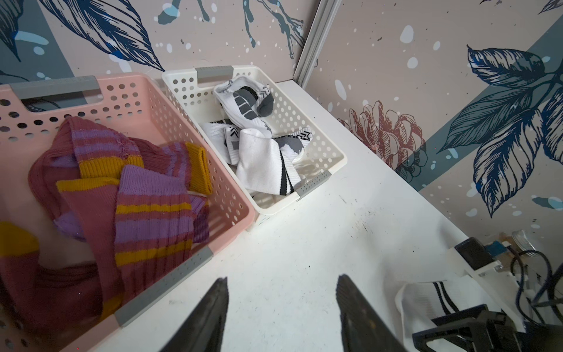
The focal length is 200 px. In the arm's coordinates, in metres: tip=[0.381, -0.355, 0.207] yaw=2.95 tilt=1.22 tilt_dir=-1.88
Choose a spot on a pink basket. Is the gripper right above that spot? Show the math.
Pink basket: pixel (135, 110)
Where the gripper would land: (228, 329)
Gap right in the image ≈ -0.209 m
Gap up in the image ≈ 0.273 m
Image right, in the arm's axes = (cos(yaw), sin(yaw)) = (cos(2.95), sin(2.95)) = (-0.982, 0.190)
Image up, in the arm's axes = (-sin(yaw), cos(yaw)) = (-0.190, -0.982)
Move = gap right × image right + gap up × image up = -0.209 × (-0.982, 0.190) + 0.273 × (-0.190, -0.982) = (0.153, -0.308) m
Target = tip + move = (0.381, -0.355) + (0.153, -0.308) = (0.534, -0.663) m
Distance to move = √(0.153² + (-0.308)²) = 0.344 m
Lined up (within 0.02 m)? 0.344 ≥ 0.02, so no
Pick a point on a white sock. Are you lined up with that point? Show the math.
White sock: pixel (266, 172)
Where the gripper would land: (228, 329)
Gap right in the image ≈ 0.014 m
Gap up in the image ≈ 0.155 m
Image right, in the arm's axes = (cos(yaw), sin(yaw)) = (cos(2.95), sin(2.95)) = (-0.982, 0.190)
Image up, in the arm's axes = (-sin(yaw), cos(yaw)) = (-0.190, -0.982)
Move = gap right × image right + gap up × image up = 0.014 × (-0.982, 0.190) + 0.155 × (-0.190, -0.982) = (-0.043, -0.150) m
Target = tip + move = (0.381, -0.355) + (-0.043, -0.150) = (0.338, -0.505) m
Distance to move = √((-0.043)² + (-0.150)²) = 0.156 m
Lined up (within 0.02 m)? 0.156 ≥ 0.02, so no
